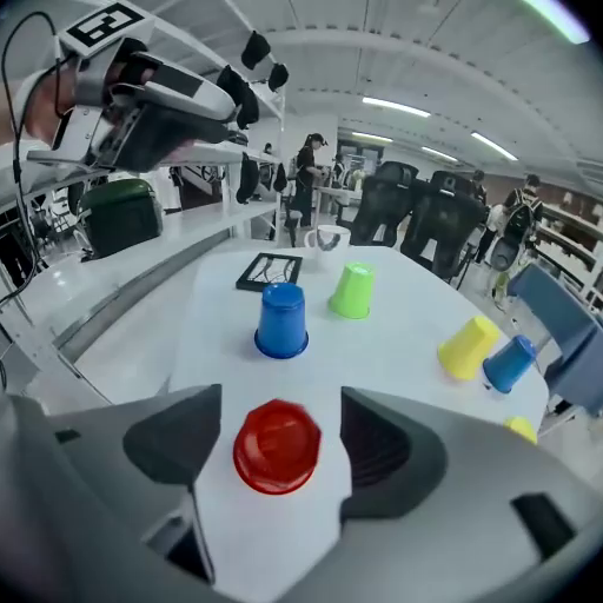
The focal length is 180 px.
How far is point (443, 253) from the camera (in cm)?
101.4
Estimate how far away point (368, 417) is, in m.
0.061
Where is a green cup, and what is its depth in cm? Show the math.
Pixel: (351, 300)
Edge pixels: (337, 287), (371, 293)
Span in pixels = √((371 − 337)² + (293 − 287)²) = 35 px
Physical span ≈ 5.2 cm
Distance = focal length × physical span ÷ span in pixels = 180 × 5.2 ÷ 35 = 26.7 cm
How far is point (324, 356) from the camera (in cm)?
22.1
